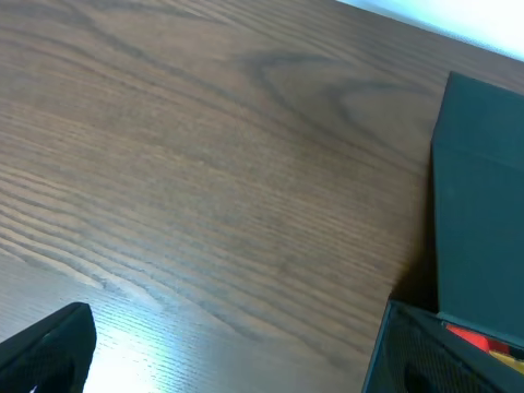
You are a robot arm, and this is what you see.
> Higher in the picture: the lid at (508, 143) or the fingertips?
The lid at (508, 143) is higher in the picture.
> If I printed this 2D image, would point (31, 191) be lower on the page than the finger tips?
Nope.
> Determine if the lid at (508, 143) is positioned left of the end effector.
Nope.
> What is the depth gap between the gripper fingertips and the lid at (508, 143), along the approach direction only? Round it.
28 cm along the approach axis.
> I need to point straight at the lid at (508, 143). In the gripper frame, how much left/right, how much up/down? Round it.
You'd move 28 cm to the right and 4 cm down.
